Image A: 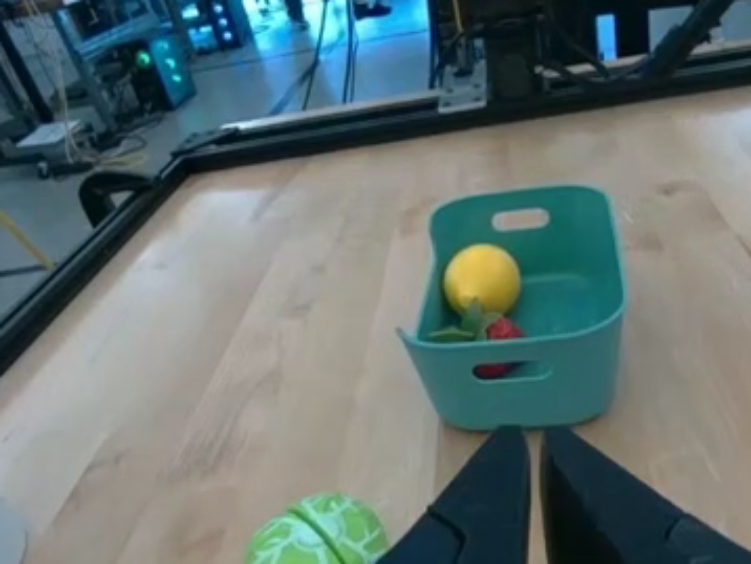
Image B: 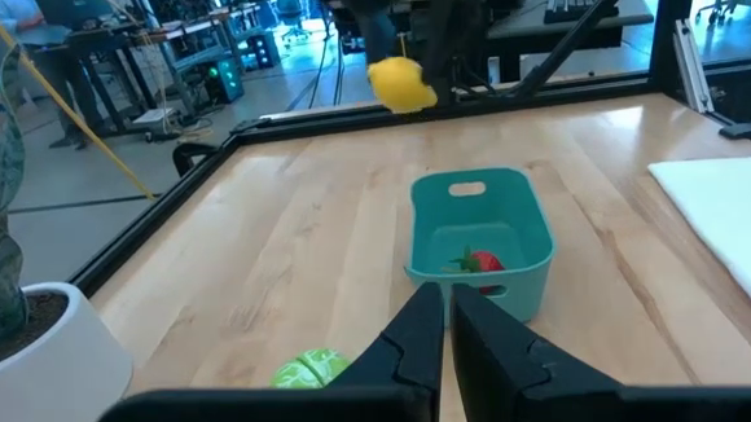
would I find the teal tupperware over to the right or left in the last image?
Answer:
right
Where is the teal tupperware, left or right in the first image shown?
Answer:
right
